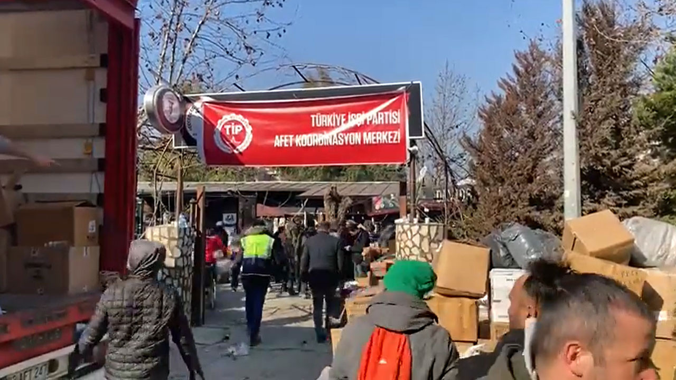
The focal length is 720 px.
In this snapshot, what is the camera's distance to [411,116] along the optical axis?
26.2 feet

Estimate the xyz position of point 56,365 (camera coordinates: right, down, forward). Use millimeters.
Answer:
(-1546, 965, 3982)

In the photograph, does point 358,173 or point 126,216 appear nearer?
point 126,216

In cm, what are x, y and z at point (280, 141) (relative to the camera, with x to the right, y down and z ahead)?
(-65, -55, 823)

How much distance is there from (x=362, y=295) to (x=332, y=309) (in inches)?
137

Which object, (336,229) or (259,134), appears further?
(336,229)

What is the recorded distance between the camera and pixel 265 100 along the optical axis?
852 cm

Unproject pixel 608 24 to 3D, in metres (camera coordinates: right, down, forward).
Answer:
(4.73, -2.91, 12.70)

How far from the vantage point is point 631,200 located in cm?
1220

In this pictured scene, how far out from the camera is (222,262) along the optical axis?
1493 cm

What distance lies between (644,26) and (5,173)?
25.1 feet

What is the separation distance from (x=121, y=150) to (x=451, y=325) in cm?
283

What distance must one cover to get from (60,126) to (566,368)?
467cm

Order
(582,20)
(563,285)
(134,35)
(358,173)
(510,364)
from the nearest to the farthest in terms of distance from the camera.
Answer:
(563,285), (510,364), (134,35), (582,20), (358,173)

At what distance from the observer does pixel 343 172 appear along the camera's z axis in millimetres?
36531

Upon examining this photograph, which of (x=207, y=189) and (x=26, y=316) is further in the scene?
(x=207, y=189)

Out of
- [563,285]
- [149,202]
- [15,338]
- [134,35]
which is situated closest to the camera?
[563,285]

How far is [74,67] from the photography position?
5156mm

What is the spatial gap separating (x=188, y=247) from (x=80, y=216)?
185 inches

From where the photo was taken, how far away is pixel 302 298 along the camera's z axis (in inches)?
534

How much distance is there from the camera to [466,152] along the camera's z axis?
607 inches

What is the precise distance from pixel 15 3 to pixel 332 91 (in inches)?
155

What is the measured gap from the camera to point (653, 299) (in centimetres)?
545
